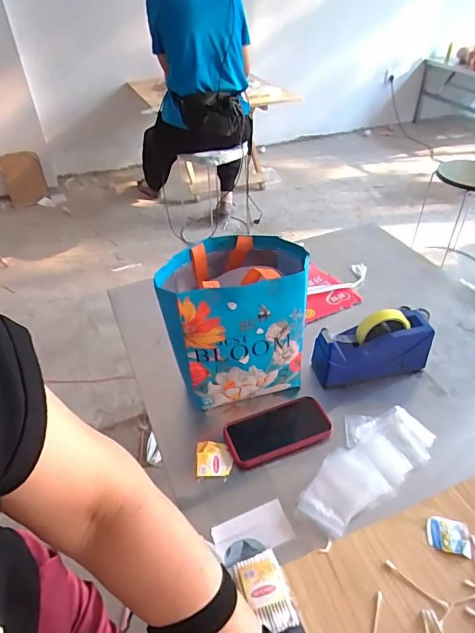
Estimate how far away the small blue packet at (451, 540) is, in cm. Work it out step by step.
Opposite edges: (425, 530), (471, 542)
Real size ≈ 5.7 cm
Size in pixels = √((471 - 425)² + (542 - 530)²) = 48 px
Focal length ≈ 430 px
Depth = focal length × real size / size in pixels = 430 × 5.7 / 48 = 51.1 cm
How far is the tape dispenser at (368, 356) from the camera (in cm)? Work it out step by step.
Opposite edges: (311, 358), (434, 334)
Real size ≈ 22.5 cm
Size in pixels = √((434 - 311)² + (358 - 334)²) = 125 px
Depth = focal length × real size / size in pixels = 430 × 22.5 / 125 = 77.4 cm
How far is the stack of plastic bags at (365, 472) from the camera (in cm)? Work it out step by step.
Opposite edges: (306, 517), (411, 415)
Real size ≈ 22.5 cm
Size in pixels = √((411 - 306)² + (517 - 415)²) = 146 px
Depth = focal length × real size / size in pixels = 430 × 22.5 / 146 = 66.3 cm
